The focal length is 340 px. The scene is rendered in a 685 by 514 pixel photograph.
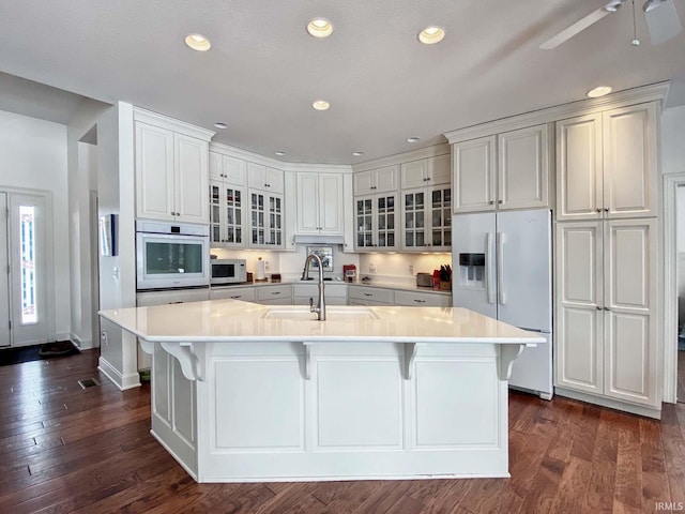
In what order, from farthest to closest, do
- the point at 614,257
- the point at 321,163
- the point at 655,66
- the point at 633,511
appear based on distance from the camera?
the point at 321,163, the point at 614,257, the point at 655,66, the point at 633,511

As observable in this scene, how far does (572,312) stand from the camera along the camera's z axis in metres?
2.97

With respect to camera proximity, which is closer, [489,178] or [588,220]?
[588,220]

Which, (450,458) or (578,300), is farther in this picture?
(578,300)

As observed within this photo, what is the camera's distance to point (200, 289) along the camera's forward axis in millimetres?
3604

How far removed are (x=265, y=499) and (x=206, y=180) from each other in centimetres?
301

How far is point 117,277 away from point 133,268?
165 mm

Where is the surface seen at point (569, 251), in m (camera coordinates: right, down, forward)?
(2.01, -0.05, 2.97)

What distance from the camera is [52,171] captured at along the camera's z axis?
463 centimetres

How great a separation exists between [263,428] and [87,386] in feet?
7.96

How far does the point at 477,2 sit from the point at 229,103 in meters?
2.08

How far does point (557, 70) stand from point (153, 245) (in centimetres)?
365

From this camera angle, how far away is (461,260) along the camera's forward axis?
11.5 ft

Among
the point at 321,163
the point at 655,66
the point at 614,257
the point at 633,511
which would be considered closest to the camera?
the point at 633,511

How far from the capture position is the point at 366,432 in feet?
6.19

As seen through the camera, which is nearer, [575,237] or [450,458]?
[450,458]

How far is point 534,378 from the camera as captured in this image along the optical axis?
306 centimetres

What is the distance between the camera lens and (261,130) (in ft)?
11.8

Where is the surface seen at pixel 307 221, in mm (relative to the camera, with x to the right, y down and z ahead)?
(-511, -527, 4945)

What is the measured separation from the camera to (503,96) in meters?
2.80

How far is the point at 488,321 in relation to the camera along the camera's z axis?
1918 mm

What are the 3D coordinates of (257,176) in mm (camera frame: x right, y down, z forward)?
(-1149, -1091, 4547)

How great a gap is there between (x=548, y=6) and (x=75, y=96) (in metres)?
4.57
